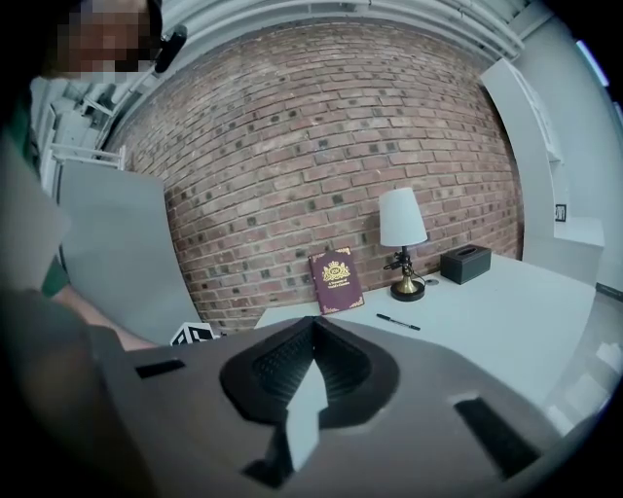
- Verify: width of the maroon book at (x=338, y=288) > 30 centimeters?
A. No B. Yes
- A.
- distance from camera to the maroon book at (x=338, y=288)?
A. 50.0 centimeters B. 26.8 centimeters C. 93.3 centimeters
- A.
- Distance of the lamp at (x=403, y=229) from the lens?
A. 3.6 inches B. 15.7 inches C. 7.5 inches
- B.
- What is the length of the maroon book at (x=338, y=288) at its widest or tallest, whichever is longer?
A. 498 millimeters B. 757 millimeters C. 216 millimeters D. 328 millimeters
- C.
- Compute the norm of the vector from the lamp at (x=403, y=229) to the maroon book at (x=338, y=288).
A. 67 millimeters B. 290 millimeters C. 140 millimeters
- B.
